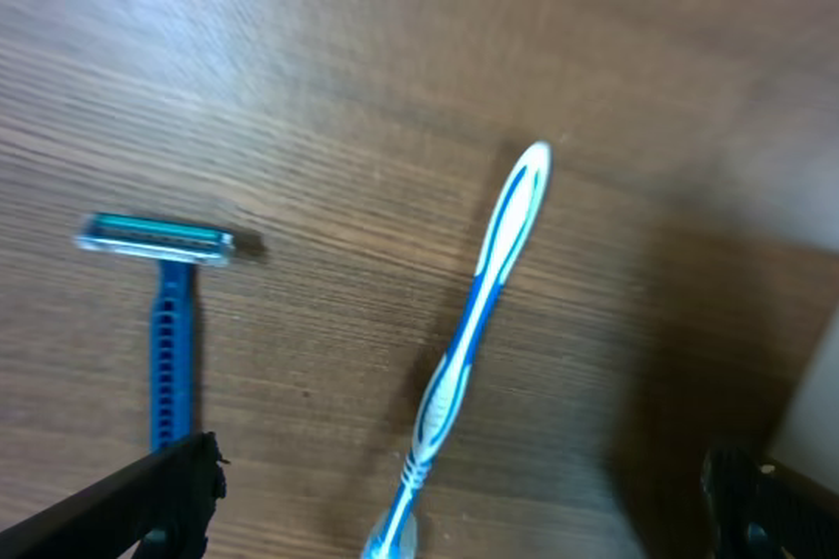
[request] Would denying that the blue razor near 181,246 is to the left of the blue-white toothbrush near 530,187 be a mistake?
[reply] Yes
[request] Someone behind the camera has a finger on the blue razor near 181,246. Should I tell them to slide it left or right to reach the blue-white toothbrush near 530,187?
[reply] Right
